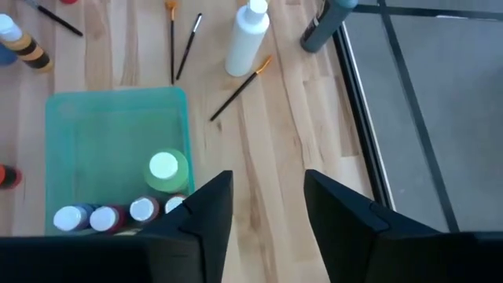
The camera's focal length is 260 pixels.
Q: Reading the picture like a line of English text, which of the green bottle at (167,168) or the small yellow-and-black bottle at (16,39) would you reach first?
A: The small yellow-and-black bottle
Q: If the small yellow-and-black bottle at (16,39) and the green bottle at (167,168) exchange spots in this image, where does the green bottle at (167,168) sit relative to the small yellow-and-black bottle at (16,39), right or left?
A: Left
